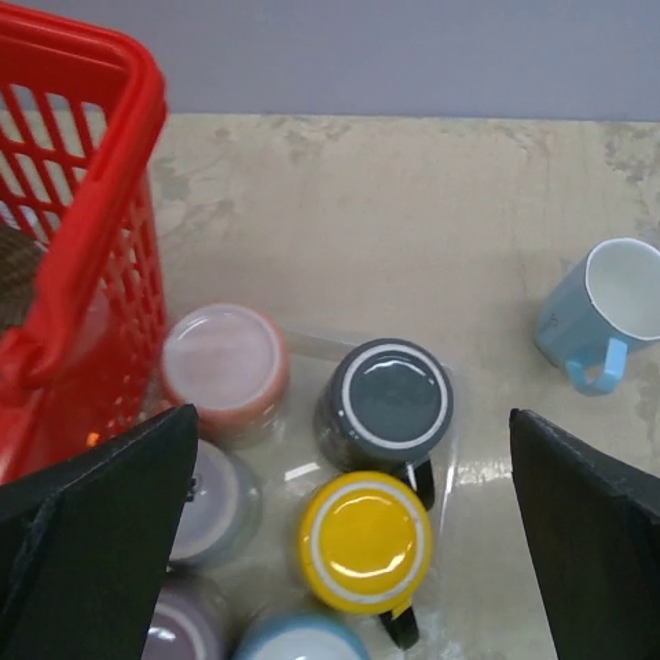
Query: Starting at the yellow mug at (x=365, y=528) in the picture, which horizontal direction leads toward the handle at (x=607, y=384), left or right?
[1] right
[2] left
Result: 1
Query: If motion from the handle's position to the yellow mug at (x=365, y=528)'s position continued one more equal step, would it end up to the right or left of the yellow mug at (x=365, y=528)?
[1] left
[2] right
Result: 1
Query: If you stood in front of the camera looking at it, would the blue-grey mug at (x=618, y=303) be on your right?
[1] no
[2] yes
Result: 1
